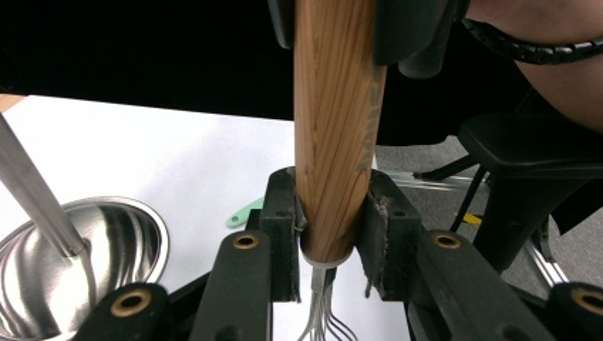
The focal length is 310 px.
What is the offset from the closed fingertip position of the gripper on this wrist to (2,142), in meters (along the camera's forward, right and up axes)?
(0.062, -0.181, 0.024)

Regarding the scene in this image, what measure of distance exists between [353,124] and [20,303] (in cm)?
29.9

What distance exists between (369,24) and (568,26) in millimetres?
218

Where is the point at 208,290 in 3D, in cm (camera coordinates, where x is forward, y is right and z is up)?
(5.5, -1.7, -2.1)

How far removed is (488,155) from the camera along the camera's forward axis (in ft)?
0.990

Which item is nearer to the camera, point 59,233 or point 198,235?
point 59,233

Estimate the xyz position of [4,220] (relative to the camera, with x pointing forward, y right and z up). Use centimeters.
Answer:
(29.0, -28.1, -4.7)

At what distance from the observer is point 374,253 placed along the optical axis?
0.270ft

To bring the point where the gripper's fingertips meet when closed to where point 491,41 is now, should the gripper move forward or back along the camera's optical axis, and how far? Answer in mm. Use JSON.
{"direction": "forward", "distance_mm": 100}

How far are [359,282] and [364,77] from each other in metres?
0.247

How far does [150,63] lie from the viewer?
1078 millimetres

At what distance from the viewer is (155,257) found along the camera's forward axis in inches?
10.76

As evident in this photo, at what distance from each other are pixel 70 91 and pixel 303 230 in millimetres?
1404

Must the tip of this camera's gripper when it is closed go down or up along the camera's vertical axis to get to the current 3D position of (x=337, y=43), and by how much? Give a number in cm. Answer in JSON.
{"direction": "up", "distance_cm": 3.4}

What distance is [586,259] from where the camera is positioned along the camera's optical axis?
1100mm

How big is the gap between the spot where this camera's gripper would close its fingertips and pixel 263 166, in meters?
0.271

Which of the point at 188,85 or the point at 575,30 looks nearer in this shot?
the point at 575,30

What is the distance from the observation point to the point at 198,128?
423 millimetres

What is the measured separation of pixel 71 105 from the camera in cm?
43.5

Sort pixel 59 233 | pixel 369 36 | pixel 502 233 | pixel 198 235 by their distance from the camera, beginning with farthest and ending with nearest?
pixel 502 233, pixel 198 235, pixel 59 233, pixel 369 36

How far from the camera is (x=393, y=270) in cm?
7.8

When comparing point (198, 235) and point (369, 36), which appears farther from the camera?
point (198, 235)

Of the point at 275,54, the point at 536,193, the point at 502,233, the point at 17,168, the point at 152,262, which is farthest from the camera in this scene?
the point at 275,54

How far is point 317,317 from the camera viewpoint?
0.108m

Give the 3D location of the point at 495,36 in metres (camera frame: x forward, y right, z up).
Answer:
(0.211, 0.134, 0.093)

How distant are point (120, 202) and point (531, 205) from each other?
1.466 feet

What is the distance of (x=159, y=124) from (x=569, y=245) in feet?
4.699
